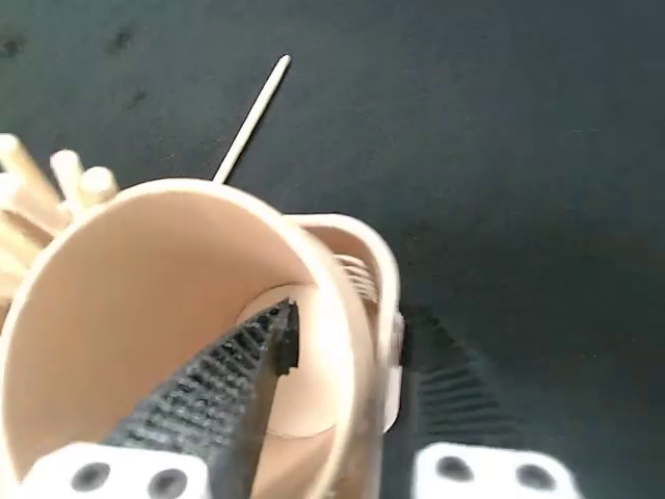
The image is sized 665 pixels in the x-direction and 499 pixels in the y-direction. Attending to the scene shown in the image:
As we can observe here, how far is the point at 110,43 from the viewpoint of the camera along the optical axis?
30.7 cm

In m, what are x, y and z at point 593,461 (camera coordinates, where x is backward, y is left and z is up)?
(-0.223, -0.126, -0.103)

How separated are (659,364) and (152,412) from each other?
236 mm

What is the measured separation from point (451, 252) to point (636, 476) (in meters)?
0.134

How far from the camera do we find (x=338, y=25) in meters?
0.279

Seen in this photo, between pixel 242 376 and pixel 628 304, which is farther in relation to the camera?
pixel 628 304

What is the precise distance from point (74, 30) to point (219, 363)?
30.4 cm

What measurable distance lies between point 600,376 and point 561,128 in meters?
0.126

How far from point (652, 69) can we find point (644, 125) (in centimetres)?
3.1

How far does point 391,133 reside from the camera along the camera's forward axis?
0.864ft

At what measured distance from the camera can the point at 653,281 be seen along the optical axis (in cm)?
23.1

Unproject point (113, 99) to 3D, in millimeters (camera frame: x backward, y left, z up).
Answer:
(-299, 134, 90)

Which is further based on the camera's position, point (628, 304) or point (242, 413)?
point (628, 304)

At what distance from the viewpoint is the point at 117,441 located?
8.2cm

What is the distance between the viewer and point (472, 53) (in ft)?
0.860

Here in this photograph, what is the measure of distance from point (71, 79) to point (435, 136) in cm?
23.6

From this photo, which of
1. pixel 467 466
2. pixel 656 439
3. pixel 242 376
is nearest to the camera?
pixel 467 466

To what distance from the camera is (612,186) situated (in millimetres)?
240

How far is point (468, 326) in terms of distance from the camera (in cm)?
24.1

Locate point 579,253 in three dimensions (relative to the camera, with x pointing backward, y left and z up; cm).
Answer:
(-23.8, -12.7, -0.5)

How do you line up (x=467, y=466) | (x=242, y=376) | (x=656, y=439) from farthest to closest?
(x=656, y=439) > (x=242, y=376) > (x=467, y=466)

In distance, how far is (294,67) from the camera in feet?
0.917

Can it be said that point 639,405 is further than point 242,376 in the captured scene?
Yes
